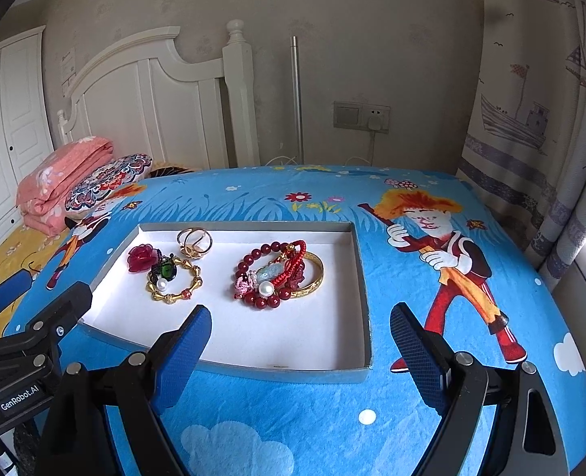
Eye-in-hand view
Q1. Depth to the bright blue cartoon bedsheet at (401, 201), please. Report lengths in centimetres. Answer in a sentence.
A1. The camera is separated from the bright blue cartoon bedsheet at (401, 201) by 37 cm.

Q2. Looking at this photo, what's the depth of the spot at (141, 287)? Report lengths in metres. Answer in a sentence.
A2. From the viewpoint of this photo, the spot at (141, 287) is 0.25 m away.

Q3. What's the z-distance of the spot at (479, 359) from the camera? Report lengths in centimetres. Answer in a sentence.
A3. The distance between the lens and the spot at (479, 359) is 16 cm.

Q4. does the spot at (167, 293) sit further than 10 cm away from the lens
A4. yes

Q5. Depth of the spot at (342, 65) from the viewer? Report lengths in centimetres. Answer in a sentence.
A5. The spot at (342, 65) has a depth from the camera of 61 cm.

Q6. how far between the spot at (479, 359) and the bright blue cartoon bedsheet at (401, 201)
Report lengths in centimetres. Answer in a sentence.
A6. The vector from the spot at (479, 359) to the bright blue cartoon bedsheet at (401, 201) has a length of 27 cm.

